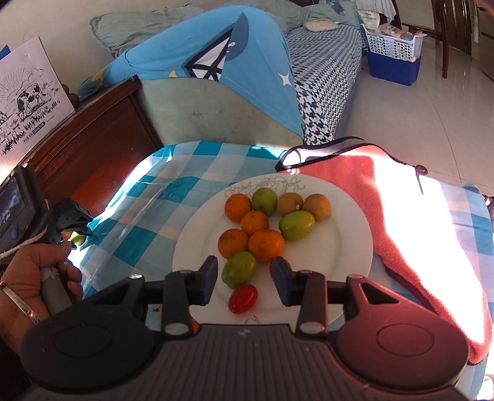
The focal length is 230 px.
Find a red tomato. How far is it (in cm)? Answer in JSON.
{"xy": [242, 298], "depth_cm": 18.1}
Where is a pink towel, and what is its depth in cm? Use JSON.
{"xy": [401, 216], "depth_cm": 18.4}
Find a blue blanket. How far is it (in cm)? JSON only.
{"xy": [231, 62], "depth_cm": 27.7}
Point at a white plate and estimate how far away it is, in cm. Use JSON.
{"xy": [349, 247], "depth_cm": 19.6}
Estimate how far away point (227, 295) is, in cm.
20.1
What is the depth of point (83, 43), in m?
0.451
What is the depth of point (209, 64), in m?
0.293
